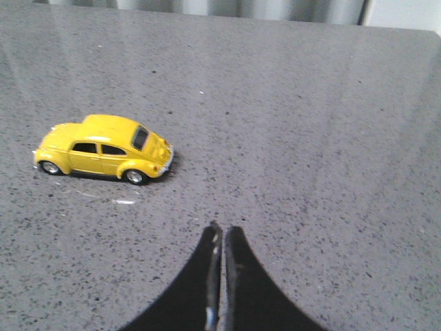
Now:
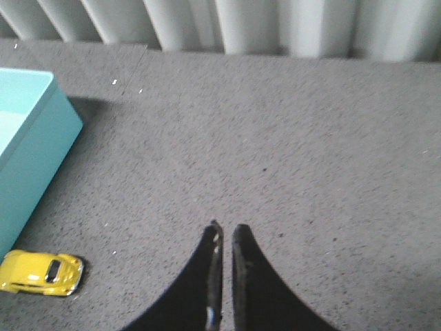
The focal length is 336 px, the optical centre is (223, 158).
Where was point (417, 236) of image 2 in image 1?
[303, 108]
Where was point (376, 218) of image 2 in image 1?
[265, 99]
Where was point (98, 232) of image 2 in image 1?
out of view
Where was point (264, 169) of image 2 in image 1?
[155, 71]
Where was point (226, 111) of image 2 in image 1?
[117, 37]
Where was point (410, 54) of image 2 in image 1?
[287, 15]
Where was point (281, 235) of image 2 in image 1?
[169, 111]
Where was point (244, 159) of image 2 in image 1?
[133, 65]
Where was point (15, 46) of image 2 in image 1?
out of view
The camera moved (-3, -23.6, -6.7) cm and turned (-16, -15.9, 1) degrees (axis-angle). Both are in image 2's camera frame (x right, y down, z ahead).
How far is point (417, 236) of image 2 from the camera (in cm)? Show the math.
Match in image 1: (303, 108)
Lens distortion: small
Corrected for the turn = (303, 108) rotated by (16, 15.9, -1) degrees = (424, -11)
Disparity in y = -11 − 236 = -247 px
Pixels from centre = -11 − 158 = -169 px
Depth = (focal length × move down − pixels from centre × move ahead) ÷ disparity = (336 × (-23.6) − (-169) × (-6.7)) ÷ (-247) = (-7929.6 − 1132.3) ÷ (-247) = -9061.9 ÷ (-247) = 36.7 cm
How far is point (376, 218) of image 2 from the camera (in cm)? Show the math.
Match in image 1: (265, 99)
Lens distortion: small
Corrected for the turn = (265, 99) rotated by (16, 15.9, -1) degrees = (374, -18)
Disparity in y = -18 − 218 = -236 px
Pixels from centre = -18 − 158 = -176 px
Depth = (focal length × move down − pixels from centre × move ahead) ÷ disparity = (336 × (-23.6) − (-176) × (-6.7)) ÷ (-236) = (-7929.6 − 1179.2) ÷ (-236) = -9108.8 ÷ (-236) = 38.6 cm
